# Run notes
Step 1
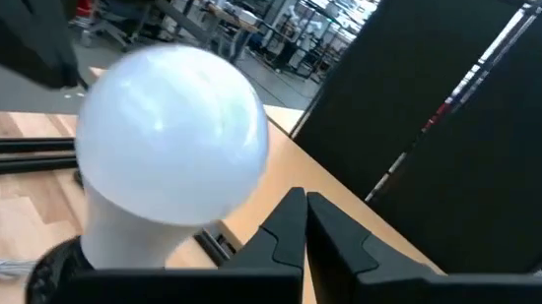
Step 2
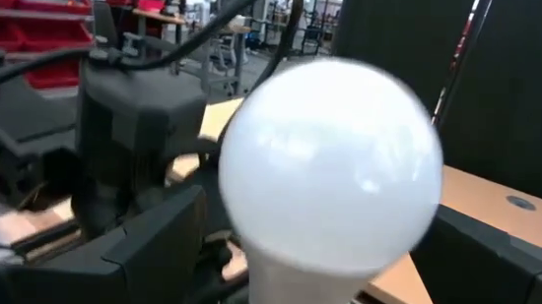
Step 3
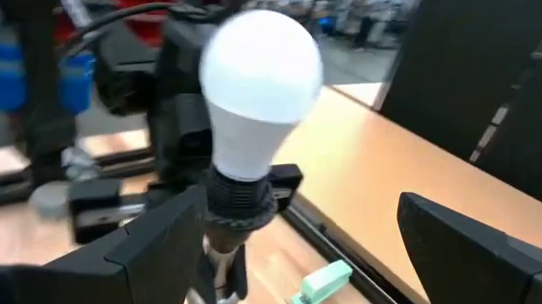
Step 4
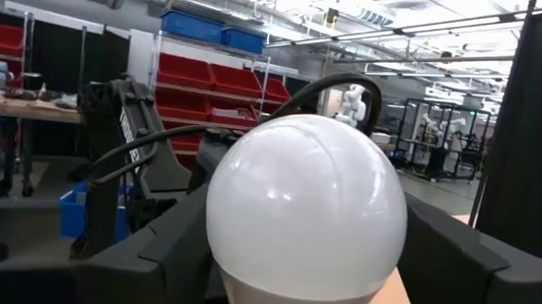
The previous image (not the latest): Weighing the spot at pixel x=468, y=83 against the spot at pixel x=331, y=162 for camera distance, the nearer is the spot at pixel x=331, y=162.
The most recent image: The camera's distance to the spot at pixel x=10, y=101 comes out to 1899 mm.
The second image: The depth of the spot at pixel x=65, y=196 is 220 mm.
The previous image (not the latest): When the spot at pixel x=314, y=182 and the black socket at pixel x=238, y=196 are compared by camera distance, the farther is the spot at pixel x=314, y=182.
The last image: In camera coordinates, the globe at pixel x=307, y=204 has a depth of 75 mm.
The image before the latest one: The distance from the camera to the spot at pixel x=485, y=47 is 1066 mm.
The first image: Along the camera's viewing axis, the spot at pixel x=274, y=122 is 1689 mm out.
